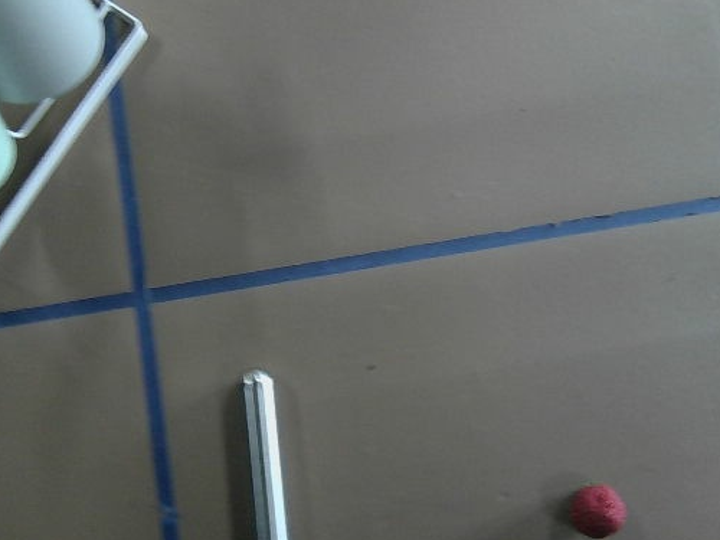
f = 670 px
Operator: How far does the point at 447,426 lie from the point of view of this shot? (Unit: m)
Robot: 0.413 m, roughly.
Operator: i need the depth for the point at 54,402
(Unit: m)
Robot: It's about 0.402 m away.
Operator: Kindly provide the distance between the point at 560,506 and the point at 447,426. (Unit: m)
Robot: 0.085 m or so.
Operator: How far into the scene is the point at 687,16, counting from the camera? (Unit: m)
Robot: Somewhere near 0.453 m.
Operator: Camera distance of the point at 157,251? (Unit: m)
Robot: About 0.417 m.
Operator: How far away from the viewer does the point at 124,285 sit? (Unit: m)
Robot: Estimated at 0.413 m.
